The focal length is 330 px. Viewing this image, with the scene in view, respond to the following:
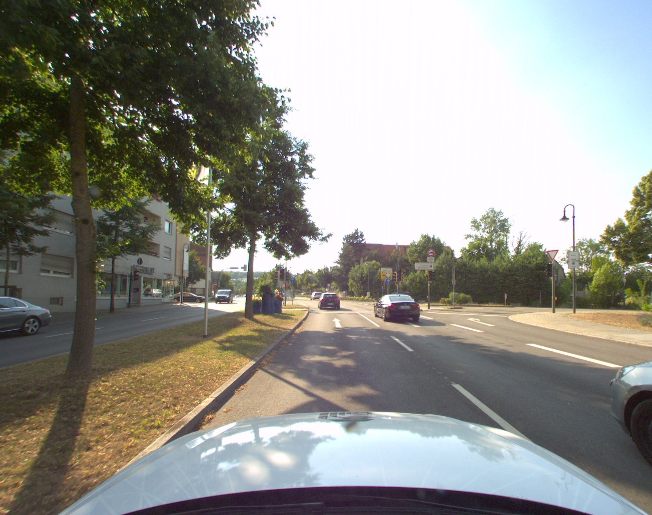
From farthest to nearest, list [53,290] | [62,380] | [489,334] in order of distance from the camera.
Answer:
[53,290]
[489,334]
[62,380]

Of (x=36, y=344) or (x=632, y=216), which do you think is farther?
(x=632, y=216)

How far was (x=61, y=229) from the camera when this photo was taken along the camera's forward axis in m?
21.7

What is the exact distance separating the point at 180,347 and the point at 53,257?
1812 centimetres

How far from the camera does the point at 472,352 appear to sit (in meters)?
7.66

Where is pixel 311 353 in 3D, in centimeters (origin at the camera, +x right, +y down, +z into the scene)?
(-34, 234, 786)

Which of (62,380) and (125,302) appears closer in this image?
(62,380)

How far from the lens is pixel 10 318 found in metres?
11.5

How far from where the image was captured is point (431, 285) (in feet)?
151

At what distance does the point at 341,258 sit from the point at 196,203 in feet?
208

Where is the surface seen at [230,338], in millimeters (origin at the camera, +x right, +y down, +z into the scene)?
(-2995, 2521, 10238)

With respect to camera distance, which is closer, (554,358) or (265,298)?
(554,358)

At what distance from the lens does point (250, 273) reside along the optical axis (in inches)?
640

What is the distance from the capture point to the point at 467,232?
227 ft

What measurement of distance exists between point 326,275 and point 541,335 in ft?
192

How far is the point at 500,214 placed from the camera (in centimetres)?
6710

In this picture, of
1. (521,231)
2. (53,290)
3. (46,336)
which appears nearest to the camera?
(46,336)

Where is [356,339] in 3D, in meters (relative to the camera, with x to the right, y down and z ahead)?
(0.99, 2.58, 10.13)

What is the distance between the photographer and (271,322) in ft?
49.2

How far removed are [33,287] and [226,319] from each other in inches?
482

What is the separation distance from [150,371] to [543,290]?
143ft

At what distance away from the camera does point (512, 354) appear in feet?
24.3

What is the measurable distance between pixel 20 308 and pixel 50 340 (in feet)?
6.77
